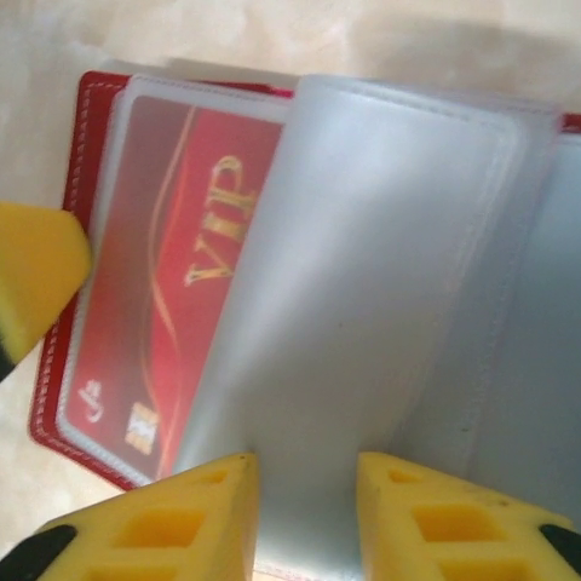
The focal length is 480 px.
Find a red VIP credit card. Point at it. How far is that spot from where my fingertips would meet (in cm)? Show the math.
Where the fingertips would meet: pixel (308, 475), depth ≈ 9.3 cm
Red VIP credit card: pixel (174, 212), depth ≈ 10.8 cm
Forward = object depth − fingertip depth = 10.8 − 9.3 = 1.5 cm
Right of the fingertips ≈ -3.0 cm
Down from the fingertips ≈ -5.4 cm
Total distance = √(forward² + right² + down²) = √(1.5² + (-3.0)² + (-5.4)²) = 6.4 cm
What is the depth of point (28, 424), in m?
0.138
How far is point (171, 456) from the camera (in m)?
0.110
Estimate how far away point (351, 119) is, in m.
0.087
